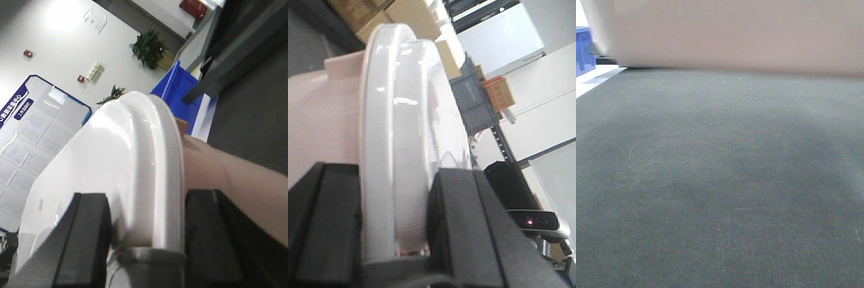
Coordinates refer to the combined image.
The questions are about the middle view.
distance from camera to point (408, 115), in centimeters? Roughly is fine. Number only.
12
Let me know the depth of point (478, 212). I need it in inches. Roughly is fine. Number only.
4
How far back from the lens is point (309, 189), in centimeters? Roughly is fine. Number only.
10
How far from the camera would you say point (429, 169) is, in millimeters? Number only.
115
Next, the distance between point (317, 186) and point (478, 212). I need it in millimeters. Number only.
39
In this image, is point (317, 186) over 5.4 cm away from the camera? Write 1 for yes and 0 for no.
1
